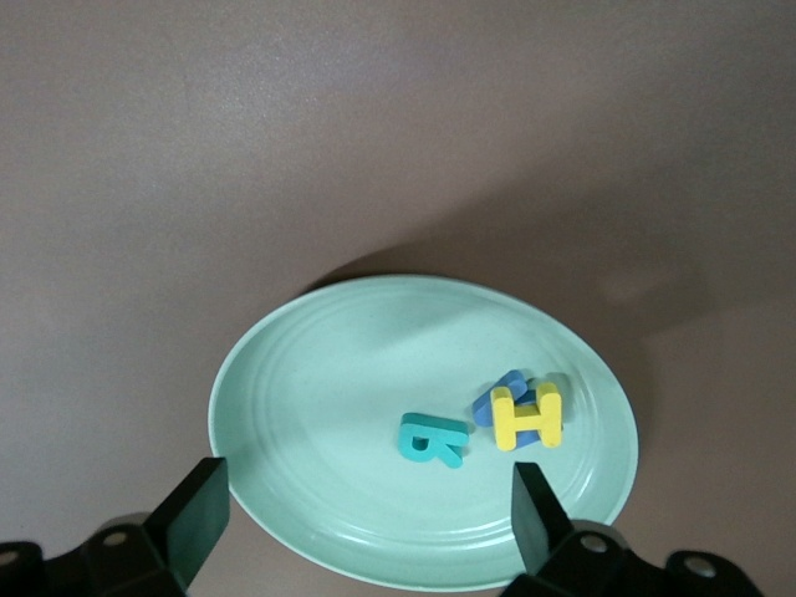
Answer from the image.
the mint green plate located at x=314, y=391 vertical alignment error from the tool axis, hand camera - 0.01 m up
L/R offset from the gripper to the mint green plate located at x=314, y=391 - 0.03 m left
